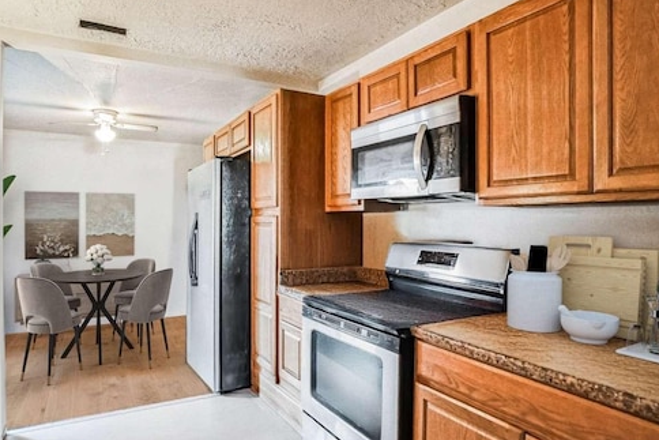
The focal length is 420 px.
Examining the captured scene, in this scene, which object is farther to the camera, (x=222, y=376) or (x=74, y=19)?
(x=222, y=376)

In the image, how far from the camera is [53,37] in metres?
2.44

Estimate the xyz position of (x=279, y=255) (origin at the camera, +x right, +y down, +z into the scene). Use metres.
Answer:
(-0.34, 0.23, 2.77)

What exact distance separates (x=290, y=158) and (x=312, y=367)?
1302mm

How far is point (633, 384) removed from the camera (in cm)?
110

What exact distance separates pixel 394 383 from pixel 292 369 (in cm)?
112

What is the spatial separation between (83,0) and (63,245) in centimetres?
370

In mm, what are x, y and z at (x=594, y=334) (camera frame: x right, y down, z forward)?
(855, 370, 1435)

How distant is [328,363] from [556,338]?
1023 mm

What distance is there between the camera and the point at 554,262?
1.75 meters

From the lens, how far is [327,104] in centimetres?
278

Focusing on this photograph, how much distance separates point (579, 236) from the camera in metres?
1.80

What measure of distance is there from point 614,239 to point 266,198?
6.52 feet

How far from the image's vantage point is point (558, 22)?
5.06ft

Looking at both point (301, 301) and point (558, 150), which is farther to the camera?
point (301, 301)

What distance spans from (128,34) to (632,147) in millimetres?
2602

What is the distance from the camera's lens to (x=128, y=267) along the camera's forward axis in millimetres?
4954

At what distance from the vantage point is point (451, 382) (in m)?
1.51

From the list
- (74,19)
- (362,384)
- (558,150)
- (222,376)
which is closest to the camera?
(558,150)

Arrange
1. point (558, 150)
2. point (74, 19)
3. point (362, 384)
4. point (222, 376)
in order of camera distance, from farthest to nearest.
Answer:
point (222, 376) → point (74, 19) → point (362, 384) → point (558, 150)

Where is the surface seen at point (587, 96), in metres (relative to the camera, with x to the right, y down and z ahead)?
(0.86, -0.42, 1.46)

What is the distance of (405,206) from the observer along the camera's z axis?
8.78 feet

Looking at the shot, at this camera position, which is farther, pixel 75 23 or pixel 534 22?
pixel 75 23
